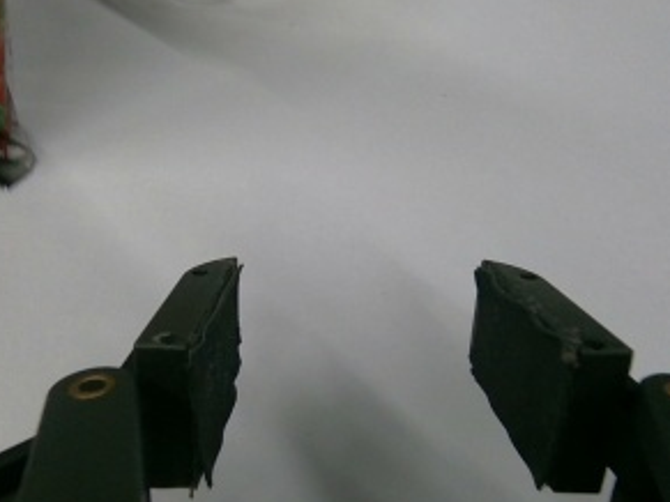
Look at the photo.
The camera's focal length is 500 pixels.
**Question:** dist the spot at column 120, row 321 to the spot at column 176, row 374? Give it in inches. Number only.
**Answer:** 3.2

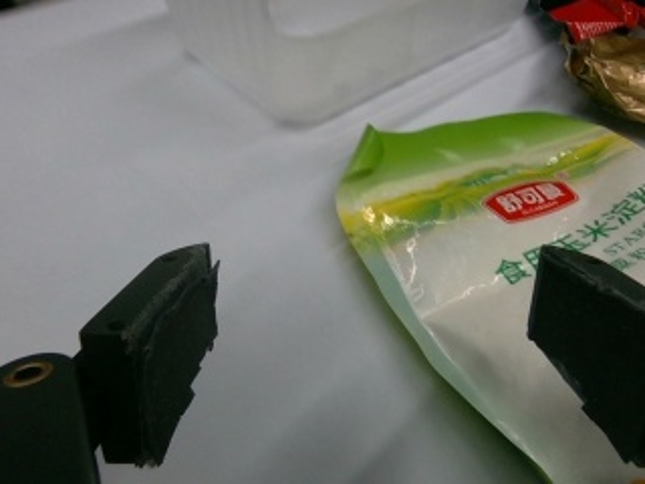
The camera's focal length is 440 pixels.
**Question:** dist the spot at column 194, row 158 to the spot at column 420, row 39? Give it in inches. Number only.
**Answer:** 5.5

